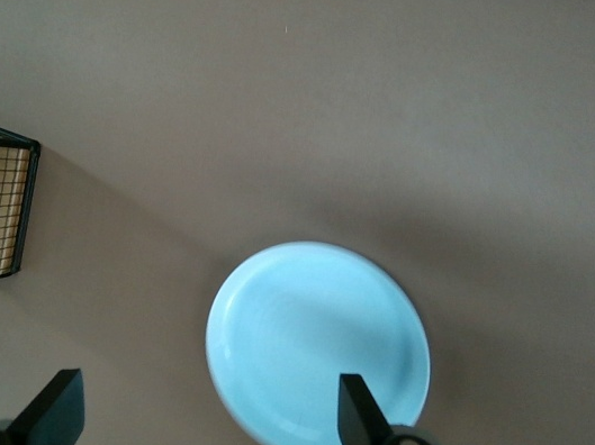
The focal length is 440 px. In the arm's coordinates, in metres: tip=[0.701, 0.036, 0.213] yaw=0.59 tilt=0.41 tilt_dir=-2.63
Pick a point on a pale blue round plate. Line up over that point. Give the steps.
Pale blue round plate: at (306, 314)
Going straight down, the gripper lands at: (328, 277)
Offset right in the picture ≈ -0.019 m
Offset up in the picture ≈ -0.033 m
Picture right, in the arm's axes = (cos(yaw), sin(yaw)) = (cos(0.59), sin(0.59)) = (0.831, 0.556)
Picture up, in the arm's axes = (-sin(yaw), cos(yaw)) = (-0.556, 0.831)
Move = offset right × picture right + offset up × picture up = -0.019 × (0.831, 0.556) + (-0.033) × (-0.556, 0.831) = (0.003, -0.038) m
Target = tip + move = (0.701, 0.036) + (0.003, -0.038) = (0.704, -0.002) m
Distance to move = √(0.003² + (-0.038)²) = 0.038 m
Lined up before the move (within 0.02 m)? 0.038 ≥ 0.02, so no
